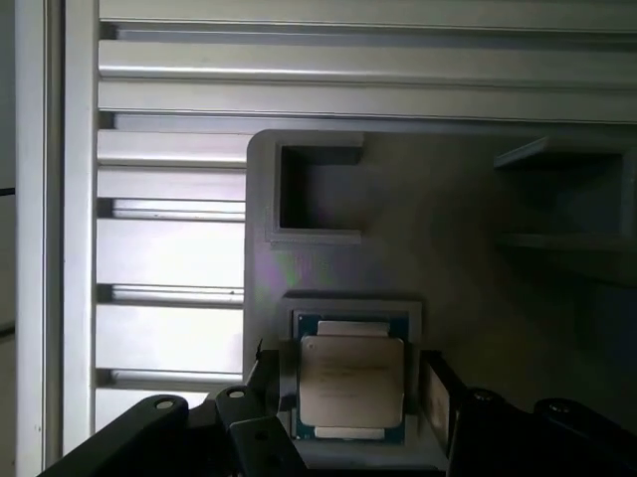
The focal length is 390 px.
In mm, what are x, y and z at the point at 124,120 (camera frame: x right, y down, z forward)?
(-89, -56, 178)

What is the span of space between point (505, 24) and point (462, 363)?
0.151 m

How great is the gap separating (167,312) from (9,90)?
127mm

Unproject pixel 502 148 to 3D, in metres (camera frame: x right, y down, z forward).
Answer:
(0.078, -0.041, 0.168)

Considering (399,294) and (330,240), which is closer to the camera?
(330,240)

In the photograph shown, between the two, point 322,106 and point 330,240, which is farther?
point 322,106

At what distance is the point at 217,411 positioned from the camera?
103mm

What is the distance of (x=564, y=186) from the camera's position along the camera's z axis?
0.162m

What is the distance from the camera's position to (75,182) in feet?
0.584

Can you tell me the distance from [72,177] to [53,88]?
0.135 ft

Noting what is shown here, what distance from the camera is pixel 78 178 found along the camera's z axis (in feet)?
0.584

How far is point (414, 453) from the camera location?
0.161 metres

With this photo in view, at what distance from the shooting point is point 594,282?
0.161m

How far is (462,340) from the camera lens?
17.1 cm

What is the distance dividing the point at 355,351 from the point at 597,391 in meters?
0.111

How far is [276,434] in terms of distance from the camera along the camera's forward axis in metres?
0.085

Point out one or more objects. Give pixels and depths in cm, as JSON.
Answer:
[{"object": "cpu", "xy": [350, 382], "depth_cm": 15.7}]
